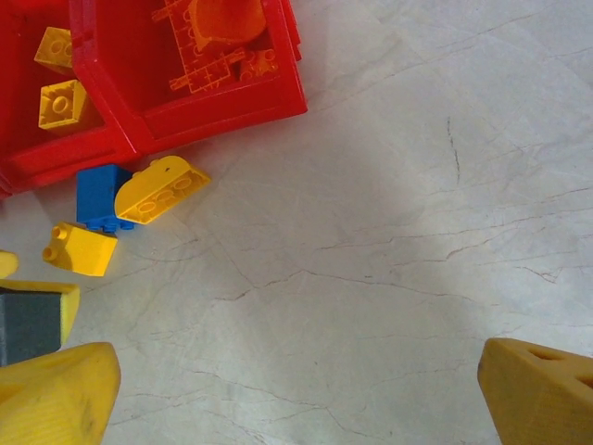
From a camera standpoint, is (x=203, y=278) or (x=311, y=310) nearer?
(x=311, y=310)

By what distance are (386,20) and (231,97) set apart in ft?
0.420

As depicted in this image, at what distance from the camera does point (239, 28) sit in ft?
0.851

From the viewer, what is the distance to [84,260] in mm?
267

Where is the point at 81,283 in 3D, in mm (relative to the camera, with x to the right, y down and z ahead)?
(-167, 47, 286)

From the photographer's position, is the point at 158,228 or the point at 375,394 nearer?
the point at 375,394

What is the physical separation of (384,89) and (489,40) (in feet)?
0.241

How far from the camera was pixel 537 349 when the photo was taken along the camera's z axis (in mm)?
83

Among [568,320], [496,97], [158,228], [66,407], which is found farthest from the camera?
[158,228]

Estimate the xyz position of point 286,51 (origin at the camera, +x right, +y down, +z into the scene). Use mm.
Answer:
(-3, -100, 209)

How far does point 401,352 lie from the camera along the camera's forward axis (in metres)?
0.219

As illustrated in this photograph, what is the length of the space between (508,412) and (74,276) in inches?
11.94

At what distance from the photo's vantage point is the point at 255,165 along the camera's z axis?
10.40 inches

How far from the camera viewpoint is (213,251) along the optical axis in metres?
0.261

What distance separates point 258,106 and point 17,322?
182 mm

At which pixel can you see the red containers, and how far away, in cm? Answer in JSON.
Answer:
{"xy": [232, 109], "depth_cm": 23.2}

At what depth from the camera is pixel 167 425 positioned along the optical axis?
0.815ft

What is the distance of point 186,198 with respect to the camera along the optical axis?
0.274 metres
